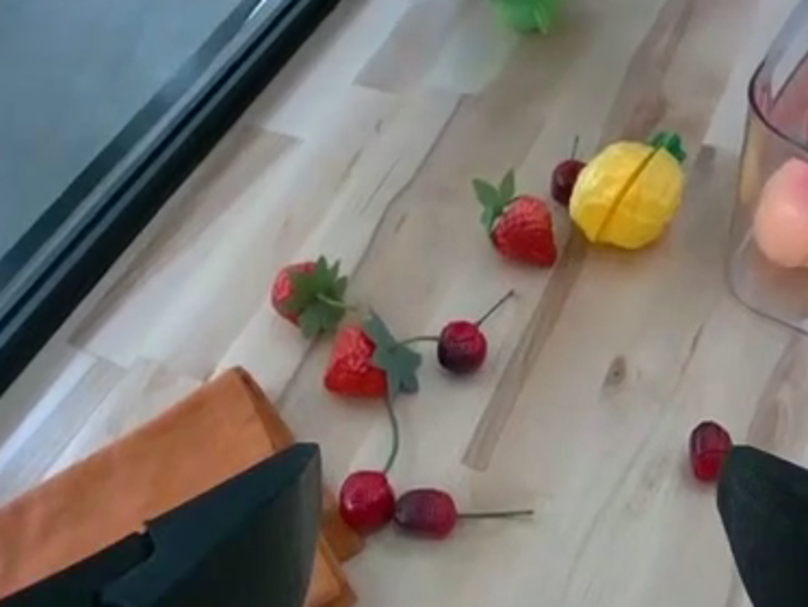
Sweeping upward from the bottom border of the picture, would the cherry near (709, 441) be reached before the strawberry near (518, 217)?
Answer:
yes
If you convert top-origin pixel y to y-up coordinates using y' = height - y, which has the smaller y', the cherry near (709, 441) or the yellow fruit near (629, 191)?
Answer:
the cherry
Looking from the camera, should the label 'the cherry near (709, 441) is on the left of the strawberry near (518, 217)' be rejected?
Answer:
yes
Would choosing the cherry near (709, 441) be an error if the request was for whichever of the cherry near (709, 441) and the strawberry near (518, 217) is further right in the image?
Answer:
no
